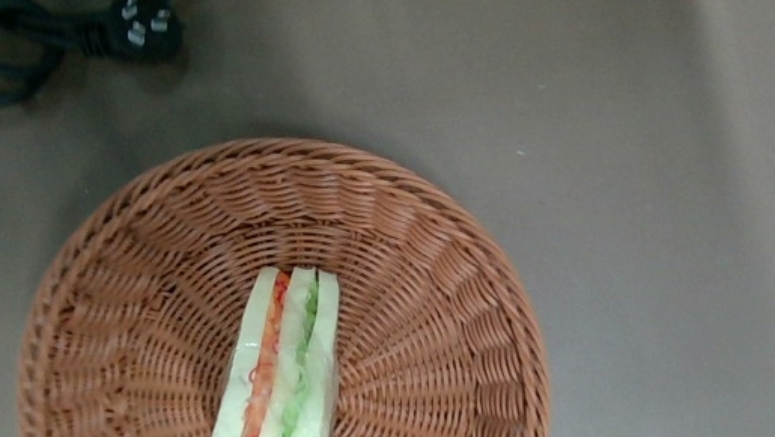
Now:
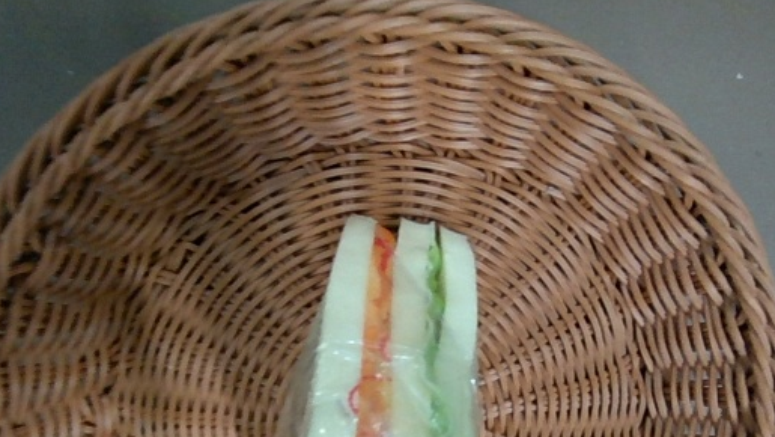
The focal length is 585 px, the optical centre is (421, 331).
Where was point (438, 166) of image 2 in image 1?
[319, 231]
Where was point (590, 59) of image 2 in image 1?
[389, 167]
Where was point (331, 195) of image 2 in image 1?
[252, 254]
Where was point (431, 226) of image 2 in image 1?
[312, 271]
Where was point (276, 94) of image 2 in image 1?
[207, 200]
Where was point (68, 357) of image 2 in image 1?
[94, 368]
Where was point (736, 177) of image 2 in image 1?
[528, 219]
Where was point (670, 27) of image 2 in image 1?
[471, 126]
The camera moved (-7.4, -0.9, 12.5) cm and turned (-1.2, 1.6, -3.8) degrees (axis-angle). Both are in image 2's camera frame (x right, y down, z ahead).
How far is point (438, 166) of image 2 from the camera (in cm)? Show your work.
In image 1: (319, 231)
Lens distortion: small
Corrected for the turn = (319, 231) rotated by (1.2, -1.6, 3.8) degrees = (309, 211)
Parallax in x = 309 - 438 = -129 px
Pixels from centre = 309 - 421 = -112 px
Depth = (focal length · move right - pixels from centre · move ahead) / parallax = (585 · (-7.4) - (-112) · 12.5) / (-129) = (-4329 - (-1400)) / (-129) = -2929 / (-129) = 22.7 cm
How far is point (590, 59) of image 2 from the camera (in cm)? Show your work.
In image 1: (389, 167)
Lens distortion: small
Corrected for the turn = (389, 167) rotated by (1.2, -1.6, 3.8) degrees = (384, 151)
Parallax in x = 384 - 590 = -206 px
Pixels from centre = 384 - 421 = -37 px
Depth = (focal length · move right - pixels from centre · move ahead) / parallax = (585 · (-7.4) - (-37) · 12.5) / (-206) = (-4329 - (-462.5)) / (-206) = -3866.5 / (-206) = 18.8 cm
